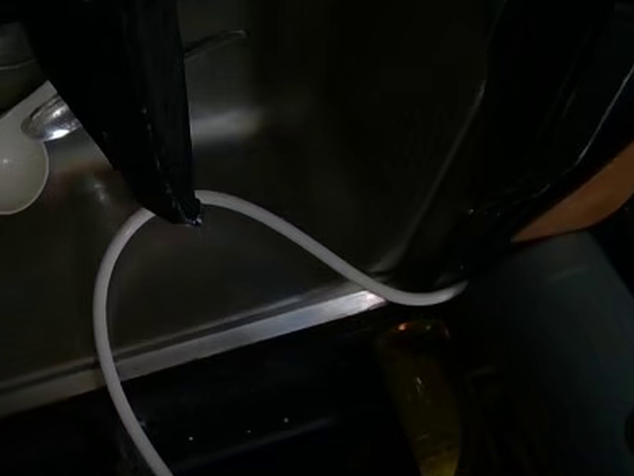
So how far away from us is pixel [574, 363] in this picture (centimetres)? That's 46.1 centimetres.
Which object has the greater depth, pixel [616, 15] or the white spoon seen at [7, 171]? the white spoon seen at [7, 171]
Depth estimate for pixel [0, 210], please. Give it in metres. Roughly 0.510 metres from the viewpoint.
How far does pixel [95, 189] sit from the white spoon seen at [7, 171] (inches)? Somewhere around 2.9 inches.
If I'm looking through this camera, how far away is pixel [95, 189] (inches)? I'd say 21.9 inches.
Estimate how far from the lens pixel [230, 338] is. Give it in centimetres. Roughly 52.9 centimetres.
